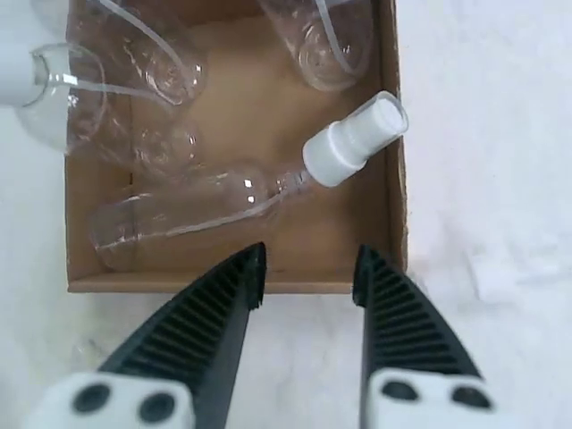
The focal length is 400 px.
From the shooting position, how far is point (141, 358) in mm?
86

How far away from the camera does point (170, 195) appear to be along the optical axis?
0.25 m

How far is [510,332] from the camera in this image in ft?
0.66

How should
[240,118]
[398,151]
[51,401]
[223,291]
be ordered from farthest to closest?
[240,118] → [398,151] → [223,291] → [51,401]

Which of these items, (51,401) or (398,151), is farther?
(398,151)

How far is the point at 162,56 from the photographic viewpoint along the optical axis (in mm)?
241

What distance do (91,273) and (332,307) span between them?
13.6 centimetres

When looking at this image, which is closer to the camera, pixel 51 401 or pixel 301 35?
pixel 51 401

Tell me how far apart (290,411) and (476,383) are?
0.16 meters

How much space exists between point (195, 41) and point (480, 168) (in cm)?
18.5

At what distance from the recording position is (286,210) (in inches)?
9.22

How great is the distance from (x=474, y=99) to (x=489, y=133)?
0.067 feet

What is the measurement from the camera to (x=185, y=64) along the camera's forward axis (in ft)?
0.81

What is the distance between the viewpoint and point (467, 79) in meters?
0.22

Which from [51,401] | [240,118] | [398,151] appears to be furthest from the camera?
[240,118]

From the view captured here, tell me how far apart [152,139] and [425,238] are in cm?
17.4

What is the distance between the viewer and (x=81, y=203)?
0.717ft

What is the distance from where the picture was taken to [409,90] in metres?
0.23

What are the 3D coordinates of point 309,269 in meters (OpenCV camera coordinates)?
(0.009, 0.031, 0.226)

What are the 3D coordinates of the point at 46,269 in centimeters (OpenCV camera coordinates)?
(-15.7, 3.5, 25.7)

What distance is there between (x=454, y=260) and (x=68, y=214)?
0.20 metres

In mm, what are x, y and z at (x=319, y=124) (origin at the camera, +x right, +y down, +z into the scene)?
(15, -52, 234)

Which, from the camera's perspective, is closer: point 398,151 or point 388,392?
point 388,392
